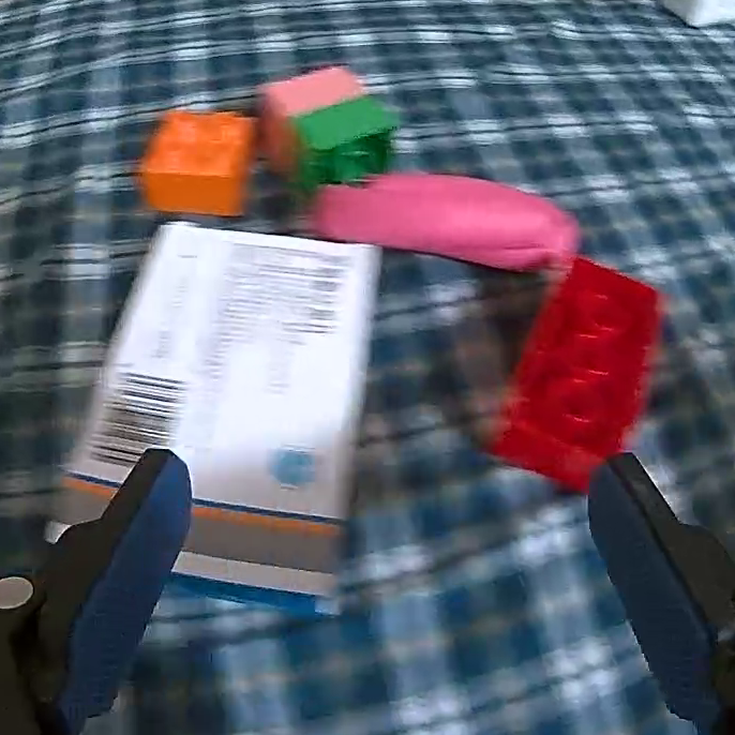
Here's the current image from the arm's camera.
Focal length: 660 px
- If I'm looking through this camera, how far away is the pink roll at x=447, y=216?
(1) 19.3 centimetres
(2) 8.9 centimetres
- 1
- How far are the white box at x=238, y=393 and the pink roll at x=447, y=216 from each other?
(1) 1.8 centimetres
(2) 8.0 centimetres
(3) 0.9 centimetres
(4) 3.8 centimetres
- 2
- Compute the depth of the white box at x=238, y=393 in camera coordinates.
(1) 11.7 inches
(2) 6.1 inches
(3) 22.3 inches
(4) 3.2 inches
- 2
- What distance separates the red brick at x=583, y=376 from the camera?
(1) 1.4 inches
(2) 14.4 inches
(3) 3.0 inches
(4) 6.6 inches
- 4
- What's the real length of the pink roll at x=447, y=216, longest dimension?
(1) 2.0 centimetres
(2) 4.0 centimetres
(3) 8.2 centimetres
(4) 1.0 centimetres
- 3
